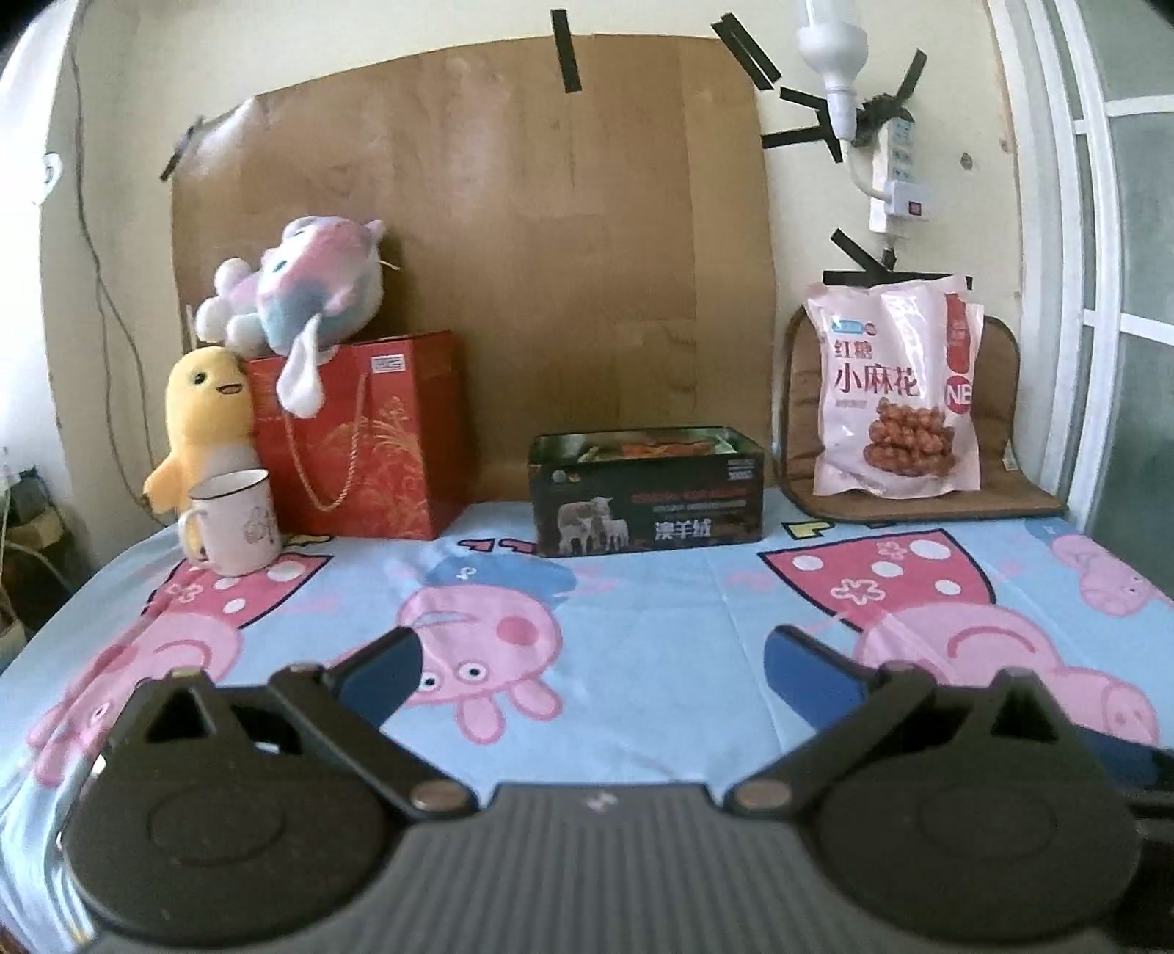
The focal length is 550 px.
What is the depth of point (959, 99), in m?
0.457
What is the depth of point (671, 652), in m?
0.338
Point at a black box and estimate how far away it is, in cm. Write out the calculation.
Pixel: (662, 488)
Edges: (531, 497), (763, 483)
Size in the image = sqrt((763 - 531)^2 + (497 - 483)^2) = 232 px
Actual size ≈ 20.0 cm
Distance from the camera = focal length * actual size / size in the image = 550 * 20.0 / 232 = 47.4 cm
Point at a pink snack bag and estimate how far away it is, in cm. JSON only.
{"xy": [899, 349], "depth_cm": 51.0}
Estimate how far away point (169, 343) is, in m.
0.552
